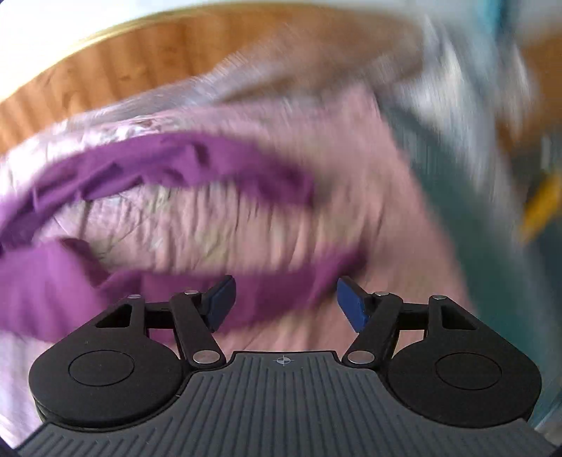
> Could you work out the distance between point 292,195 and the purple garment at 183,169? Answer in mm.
201
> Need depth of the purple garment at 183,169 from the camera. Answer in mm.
425
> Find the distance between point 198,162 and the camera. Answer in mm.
431
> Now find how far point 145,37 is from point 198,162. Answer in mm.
256
